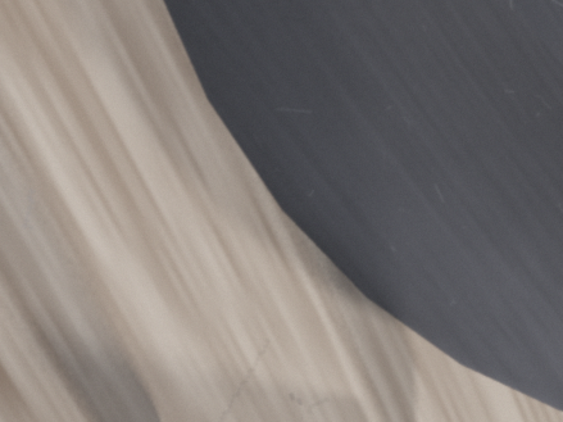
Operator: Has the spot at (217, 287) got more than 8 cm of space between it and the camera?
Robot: yes
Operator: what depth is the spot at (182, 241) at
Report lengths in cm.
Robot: Approximately 12.7 cm.
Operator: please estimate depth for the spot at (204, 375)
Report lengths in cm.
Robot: I'd estimate 13.3 cm.
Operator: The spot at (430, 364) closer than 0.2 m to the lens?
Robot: yes
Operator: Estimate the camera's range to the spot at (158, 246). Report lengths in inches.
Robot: Its depth is about 5.0 in.
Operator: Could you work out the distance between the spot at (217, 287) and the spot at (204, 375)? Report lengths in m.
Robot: 0.014 m
